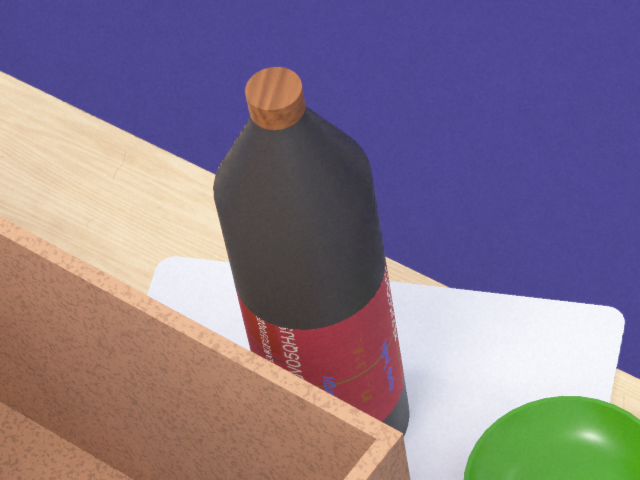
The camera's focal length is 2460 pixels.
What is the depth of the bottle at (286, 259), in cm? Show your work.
True size: about 8.6 cm
Edges: (231, 269), (382, 244)
Size in the image = sqrt((382 - 231)^2 + (269 - 244)^2) = 153 px
Distance from the camera = focal length * true size / size in the image = 2460 * 8.6 / 153 = 138.3 cm
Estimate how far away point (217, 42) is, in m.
2.640
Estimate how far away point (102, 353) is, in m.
1.401
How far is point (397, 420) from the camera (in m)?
1.496
